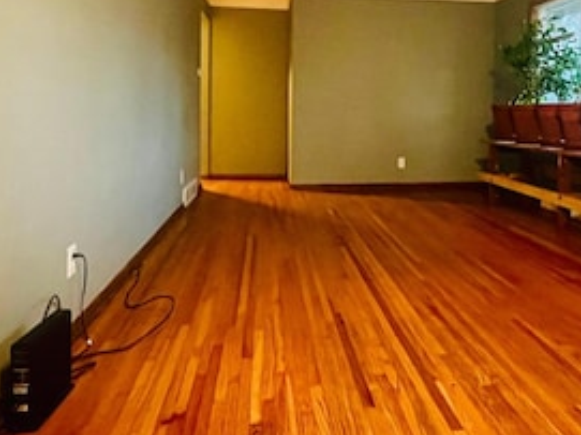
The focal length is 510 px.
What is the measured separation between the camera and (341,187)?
562cm

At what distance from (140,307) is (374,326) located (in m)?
1.05

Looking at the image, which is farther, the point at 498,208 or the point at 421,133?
the point at 421,133

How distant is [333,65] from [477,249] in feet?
9.71

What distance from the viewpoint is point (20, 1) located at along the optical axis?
1.54m

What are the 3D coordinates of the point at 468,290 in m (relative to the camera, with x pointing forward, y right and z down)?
(2.46, 0.89, 0.34)

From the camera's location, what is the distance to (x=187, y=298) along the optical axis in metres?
2.55

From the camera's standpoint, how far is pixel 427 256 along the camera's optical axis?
308 cm

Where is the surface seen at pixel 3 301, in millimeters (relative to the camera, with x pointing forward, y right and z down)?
(1619, -759, 200)

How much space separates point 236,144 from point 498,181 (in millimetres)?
3497

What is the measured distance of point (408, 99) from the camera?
539 centimetres

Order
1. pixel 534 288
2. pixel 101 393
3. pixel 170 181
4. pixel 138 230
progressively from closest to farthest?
1. pixel 101 393
2. pixel 534 288
3. pixel 138 230
4. pixel 170 181

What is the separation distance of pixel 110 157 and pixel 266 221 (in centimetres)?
183

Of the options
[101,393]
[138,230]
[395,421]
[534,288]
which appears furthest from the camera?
[138,230]

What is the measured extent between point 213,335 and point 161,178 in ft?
6.17

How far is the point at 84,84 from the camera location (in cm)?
212

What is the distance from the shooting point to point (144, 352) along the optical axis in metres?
2.03

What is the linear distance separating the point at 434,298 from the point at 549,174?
9.10ft

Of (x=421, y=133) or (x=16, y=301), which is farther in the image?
(x=421, y=133)

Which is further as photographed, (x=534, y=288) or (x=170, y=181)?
(x=170, y=181)

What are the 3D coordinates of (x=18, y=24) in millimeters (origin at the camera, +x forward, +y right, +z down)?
(1546, -765, -577)

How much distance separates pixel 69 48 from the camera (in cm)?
193

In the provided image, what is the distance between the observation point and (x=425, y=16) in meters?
5.17
